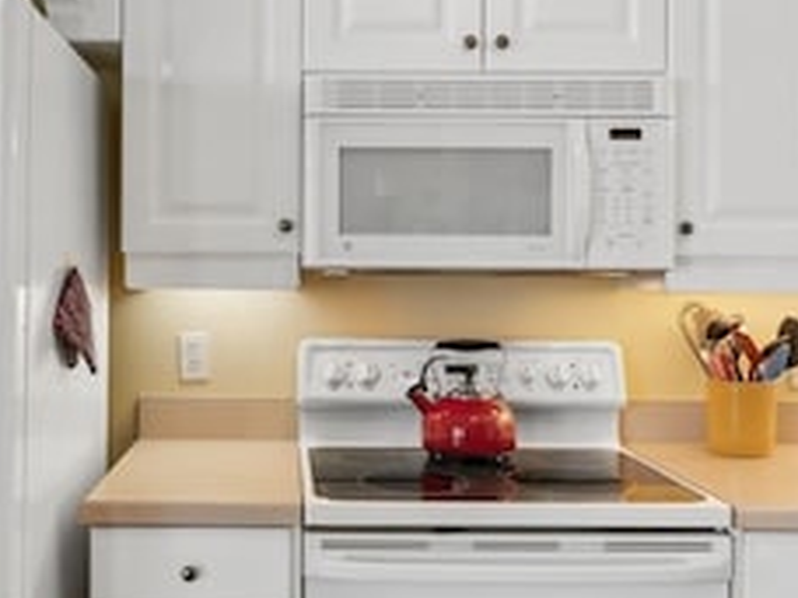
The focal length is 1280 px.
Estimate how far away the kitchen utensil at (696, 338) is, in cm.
296.9
